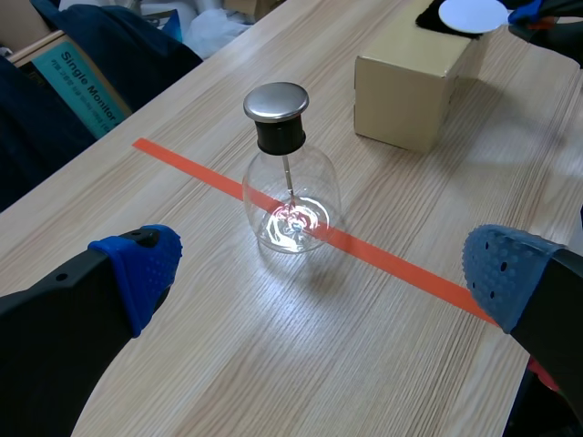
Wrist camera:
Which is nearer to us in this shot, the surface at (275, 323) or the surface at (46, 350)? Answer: the surface at (46, 350)
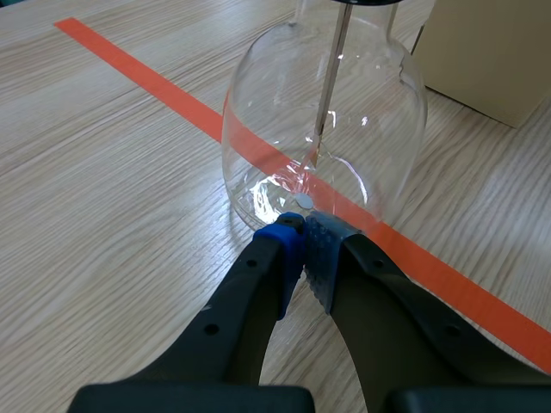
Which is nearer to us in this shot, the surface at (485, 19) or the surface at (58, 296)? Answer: the surface at (58, 296)
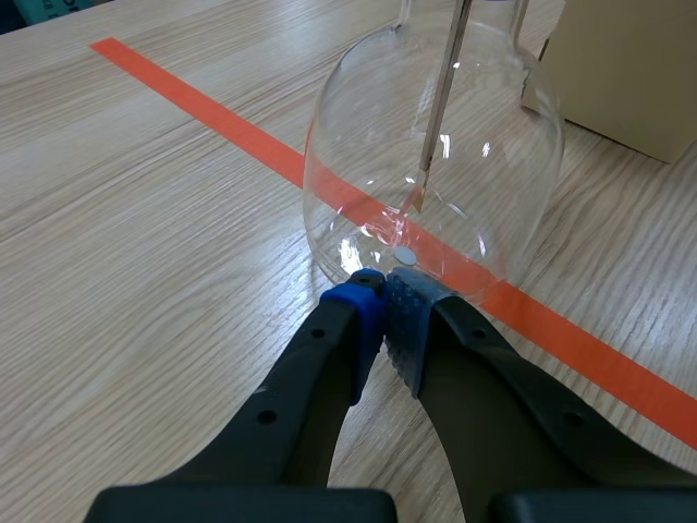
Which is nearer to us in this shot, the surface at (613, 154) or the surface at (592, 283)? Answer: the surface at (592, 283)
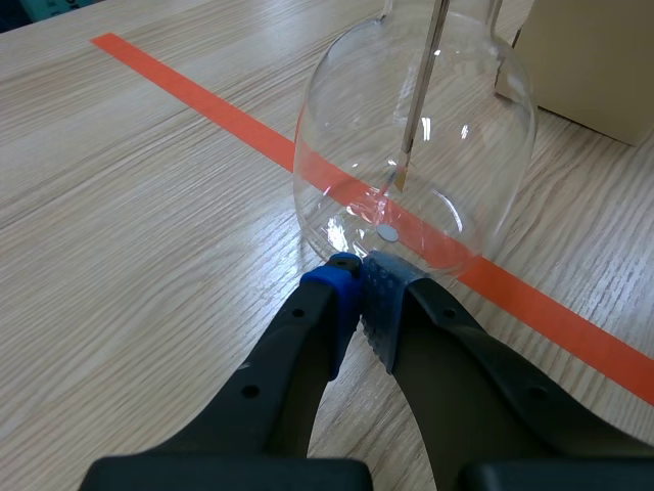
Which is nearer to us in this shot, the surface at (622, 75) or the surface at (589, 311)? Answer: the surface at (589, 311)
